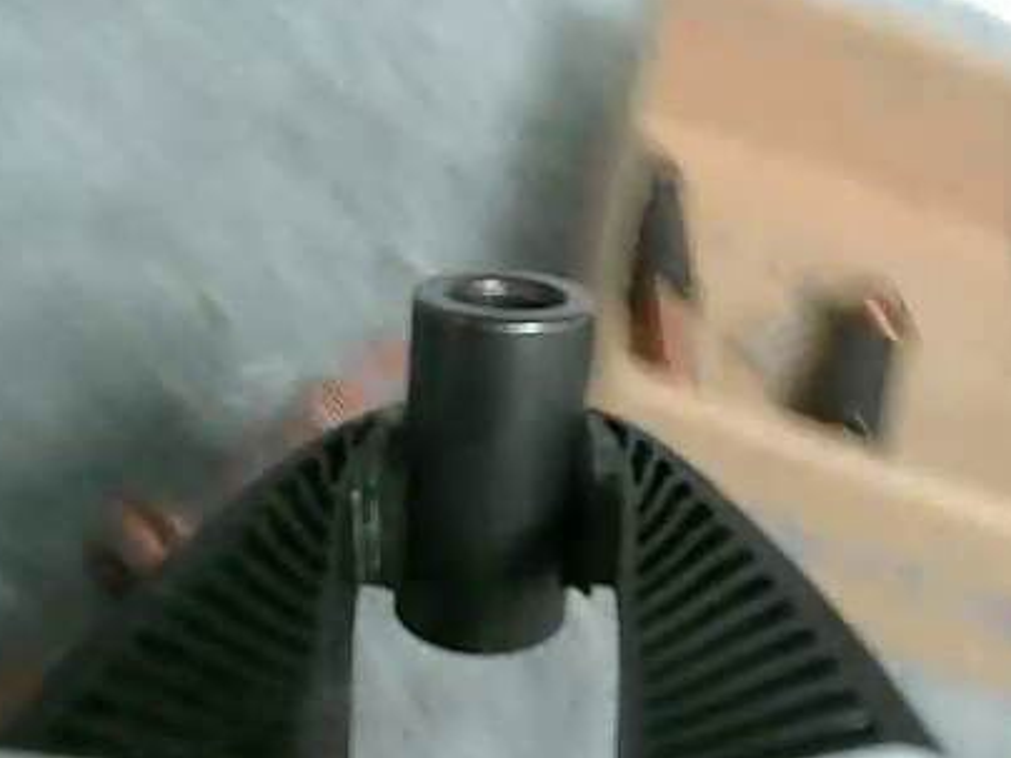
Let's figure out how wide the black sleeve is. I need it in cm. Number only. 1.8
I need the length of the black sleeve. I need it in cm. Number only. 4.0
